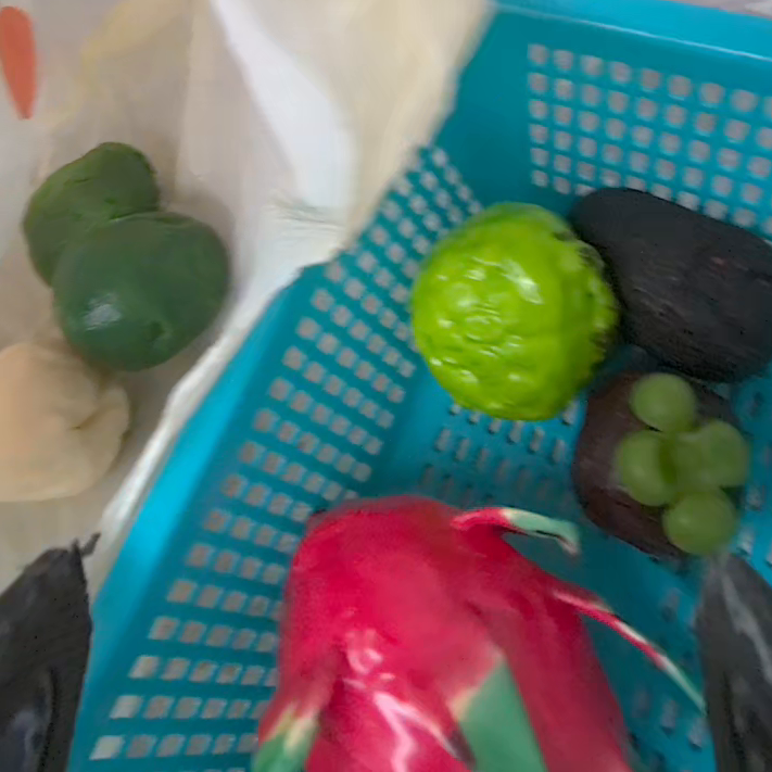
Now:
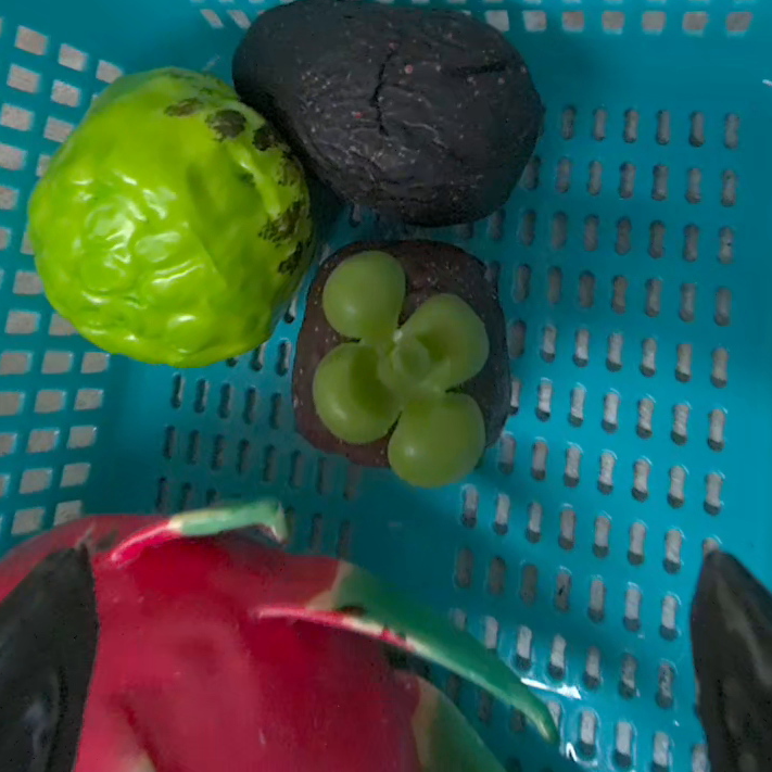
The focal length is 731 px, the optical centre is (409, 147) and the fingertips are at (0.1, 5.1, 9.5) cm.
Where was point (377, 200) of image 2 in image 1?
[667, 342]
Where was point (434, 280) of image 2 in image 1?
[711, 410]
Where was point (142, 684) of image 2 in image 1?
[488, 606]
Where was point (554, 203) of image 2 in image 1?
out of view
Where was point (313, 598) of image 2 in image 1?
[592, 602]
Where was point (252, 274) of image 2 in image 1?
[575, 363]
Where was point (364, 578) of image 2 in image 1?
[614, 610]
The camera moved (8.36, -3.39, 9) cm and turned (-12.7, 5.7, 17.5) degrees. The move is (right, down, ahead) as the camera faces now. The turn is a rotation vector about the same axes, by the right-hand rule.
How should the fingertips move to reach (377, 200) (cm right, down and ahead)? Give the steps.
Same point in image 1: (667, 342)
Lens distortion: small
Corrected for the turn = (667, 342) rotated by (12.7, -5.7, -17.5) degrees = (604, 104)
Disparity in x = 604 - 377 = 227 px
Pixels from centre = 604 - 409 = 195 px
Depth = (focal length * move right - pixels from centre * move ahead) / disparity = (731 * 8.36 - 195 * 9) / 227 = (6111.16 - 1755) / 227 = 4356.16 / 227 = 19.2 cm
Right of the camera = (x - centre x) * depth / focal length = (377 - 409) * 19.2 / 731 = -0.8 cm
Down from the camera = (y - centre y) * depth / focal length = (200 - 147) * 19.2 / 731 = 1.4 cm
From the fingertips = (right, down, depth) - fingertips = (-0.8, 1.4, 19.2) - (0.1, 5.1, 9.5) = (-0.9, -3.7, 9.7) cm
If I closed now, would that point be between the fingertips? no
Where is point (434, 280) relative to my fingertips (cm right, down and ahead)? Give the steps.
Same point in image 1: (711, 410)
Lens distortion: small
Corrected for the turn = (711, 410) rotated by (12.7, -5.7, -17.5) degrees = (656, 151)
Disparity in x = 656 - 434 = 222 px
Pixels from centre = 656 - 409 = 247 px
Depth = (focal length * move right - pixels from centre * move ahead) / disparity = (731 * 8.36 - 247 * 9) / 222 = (6111.16 - 2223) / 222 = 3888.16 / 222 = 17.5 cm
Right of the camera ≈ 0.6 cm
Down from the camera ≈ 3.0 cm
From the fingertips = (right, down, depth) - fingertips = (0.6, 3.0, 17.5) - (0.1, 5.1, 9.5) = (0.5, -2.1, 8.0) cm
If I closed now, would that point be between the fingertips? no
